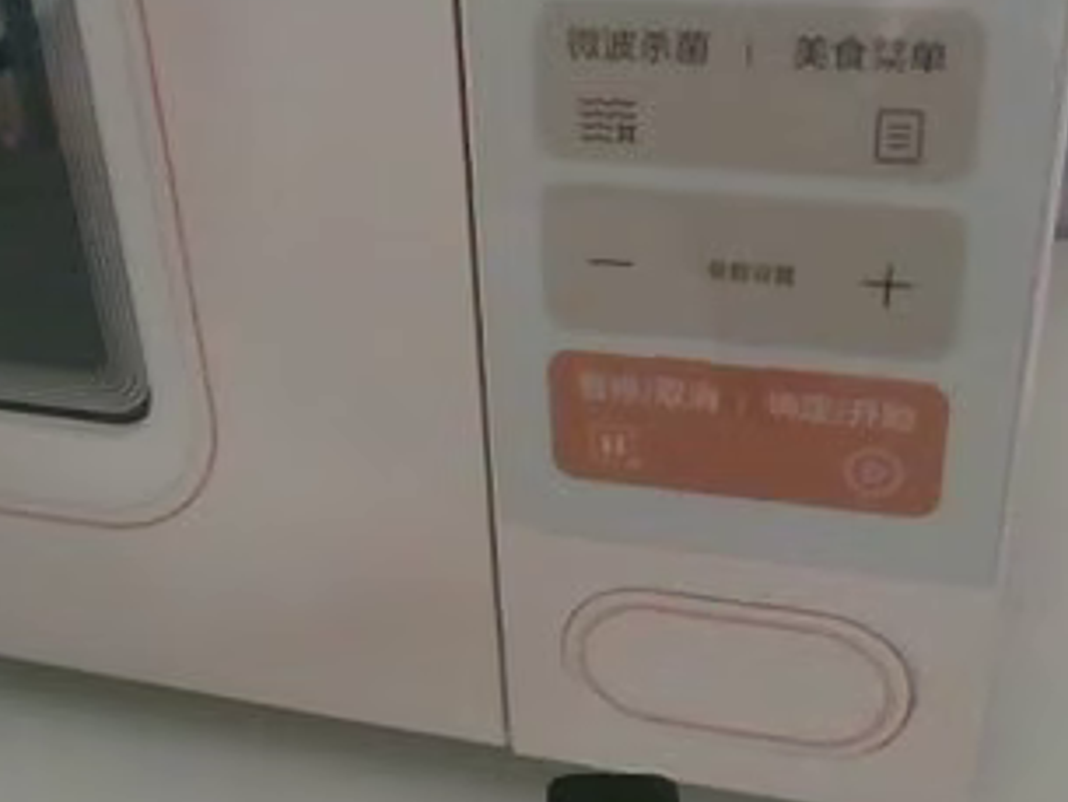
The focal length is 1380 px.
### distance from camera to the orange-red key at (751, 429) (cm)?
~20.3 centimetres

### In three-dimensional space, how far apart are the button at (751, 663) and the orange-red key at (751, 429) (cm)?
~4.4 centimetres

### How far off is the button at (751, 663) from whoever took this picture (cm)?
~22.3 centimetres

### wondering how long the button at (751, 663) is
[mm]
~57 millimetres

